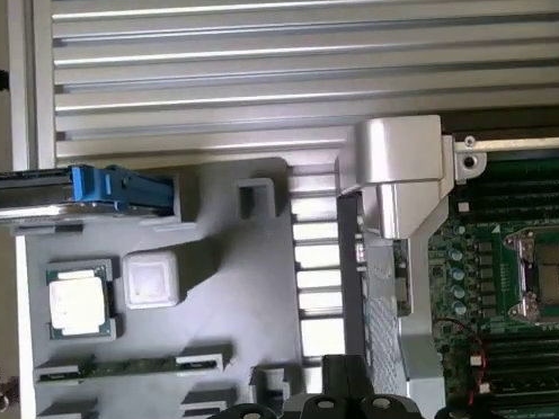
Q: Roughly how much farther back than the blue carrier located at x=121, y=188 is the processor chip located at x=80, y=301? No need to be exact. Use a full sentence.
A: The processor chip located at x=80, y=301 sits deeper in the scene than the blue carrier located at x=121, y=188, by 118 mm.
Q: How far into the scene is the disk located at x=18, y=199, counting from the camera? No need to be exact. Use a full sentence.
A: The disk located at x=18, y=199 has a depth from the camera of 222 mm.
Q: 160 mm — is the surface at x=121, y=223 closer than that to the camera?
A: no
Q: Along the viewing direction, how far away is the surface at x=411, y=51? No need to be exact. Use a full sentence.
A: The camera's distance to the surface at x=411, y=51 comes out to 363 mm.
Q: Give the depth of the surface at x=500, y=397 relative to the camera. No need to be exact. Use a full sentence.
A: Measured from the camera, the surface at x=500, y=397 is 334 mm away.
Q: Please compute the straight-line distance between the processor chip located at x=80, y=301 and the disk located at x=18, y=199. No need to be exact. Use a full sentence.
A: The distance of the processor chip located at x=80, y=301 from the disk located at x=18, y=199 is about 159 mm.
Q: what depth is the surface at x=292, y=30 at
No need to be exact. Use a full sentence.
A: In this image, the depth of the surface at x=292, y=30 is roughly 370 mm.
